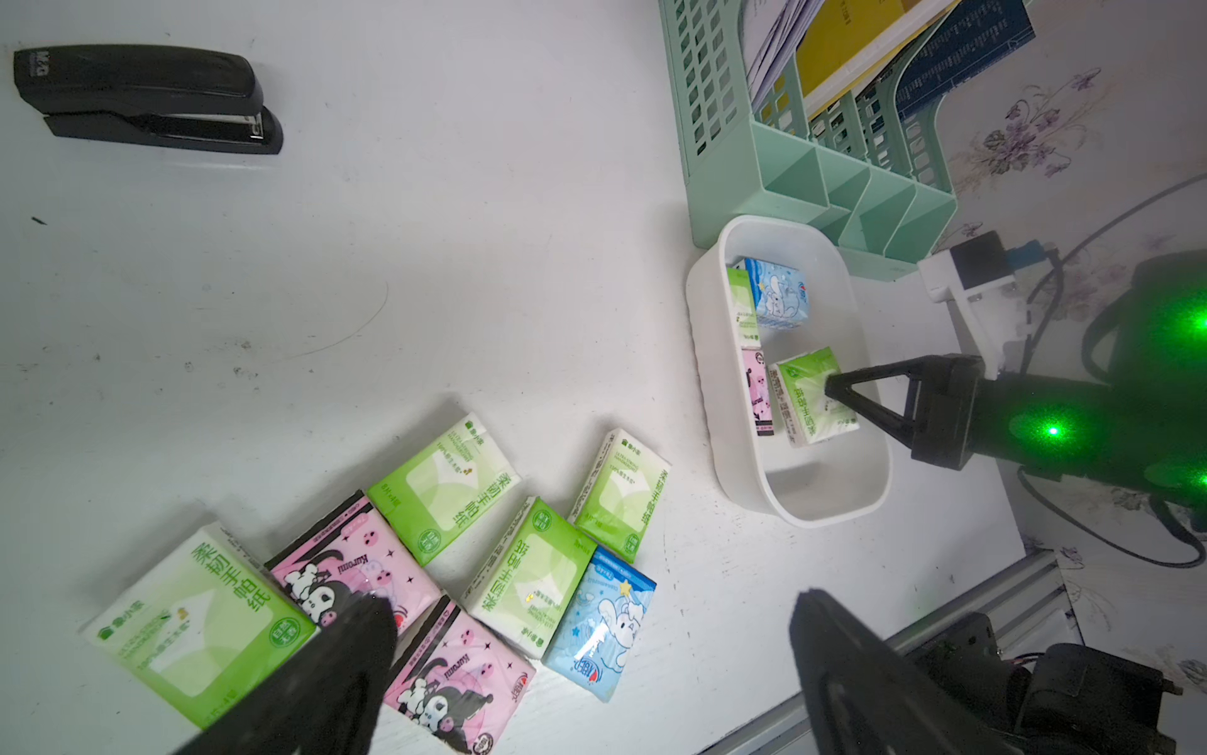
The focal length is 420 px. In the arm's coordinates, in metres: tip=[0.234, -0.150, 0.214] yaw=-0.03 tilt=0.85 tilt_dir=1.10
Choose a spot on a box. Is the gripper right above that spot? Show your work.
Box: at (434, 496)
Where the gripper would land: (457, 539)
Offset right in the picture ~ -0.020 m
Offset up in the picture ~ 0.025 m
Picture right, in the arm's axes = (cos(yaw), sin(yaw)) = (cos(-0.03), sin(-0.03)) = (1.000, -0.030)
Picture up, in the arm's axes = (-sin(yaw), cos(yaw)) = (0.030, 1.000)
Move = offset right * picture right + offset up * picture up = -0.020 * (1.000, -0.030) + 0.025 * (0.030, 1.000) = (-0.019, 0.026) m
Goal = tip + move = (0.234, -0.150) + (-0.019, 0.026) = (0.215, -0.124) m
Distance to move = sqrt((-0.019)**2 + 0.026**2) = 0.032 m
Lined up (within 0.02 m)? 0.032 >= 0.02, so no
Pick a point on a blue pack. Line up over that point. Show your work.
Blue pack: at (597, 633)
Where the gripper would land: (457, 539)
Offset right in the picture ~ 0.087 m
Offset up in the picture ~ -0.054 m
Picture right, in the arm's axes = (cos(yaw), sin(yaw)) = (cos(-0.03), sin(-0.03)) = (1.000, -0.030)
Picture up, in the arm's axes = (-sin(yaw), cos(yaw)) = (0.030, 1.000)
Move = offset right * picture right + offset up * picture up = 0.087 * (1.000, -0.030) + (-0.054) * (0.030, 1.000) = (0.085, -0.057) m
Goal = tip + move = (0.234, -0.150) + (0.085, -0.057) = (0.319, -0.207) m
Distance to move = sqrt(0.085**2 + (-0.057)**2) = 0.102 m
Already lined up (within 0.02 m)? 0.102 >= 0.02, so no
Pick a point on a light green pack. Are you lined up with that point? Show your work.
Light green pack: at (203, 627)
Where the gripper would land: (457, 539)
Offset right in the picture ~ -0.115 m
Offset up in the picture ~ -0.029 m
Picture right, in the arm's axes = (cos(yaw), sin(yaw)) = (cos(-0.03), sin(-0.03)) = (1.000, -0.030)
Picture up, in the arm's axes = (-sin(yaw), cos(yaw)) = (0.030, 1.000)
Move = offset right * picture right + offset up * picture up = -0.115 * (1.000, -0.030) + (-0.029) * (0.030, 1.000) = (-0.116, -0.026) m
Goal = tip + move = (0.234, -0.150) + (-0.116, -0.026) = (0.118, -0.176) m
Distance to move = sqrt((-0.116)**2 + (-0.026)**2) = 0.119 m
Lined up (within 0.02 m)? 0.119 >= 0.02, so no
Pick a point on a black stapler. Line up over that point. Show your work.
Black stapler: at (182, 98)
Where the gripper would land: (457, 539)
Offset right in the picture ~ -0.169 m
Offset up in the picture ~ 0.223 m
Picture right, in the arm's axes = (cos(yaw), sin(yaw)) = (cos(-0.03), sin(-0.03)) = (1.000, -0.030)
Picture up, in the arm's axes = (-sin(yaw), cos(yaw)) = (0.030, 1.000)
Move = offset right * picture right + offset up * picture up = -0.169 * (1.000, -0.030) + 0.223 * (0.030, 1.000) = (-0.162, 0.228) m
Goal = tip + move = (0.234, -0.150) + (-0.162, 0.228) = (0.072, 0.078) m
Distance to move = sqrt((-0.162)**2 + 0.228**2) = 0.280 m
Already lined up (within 0.02 m)? 0.280 >= 0.02, so no
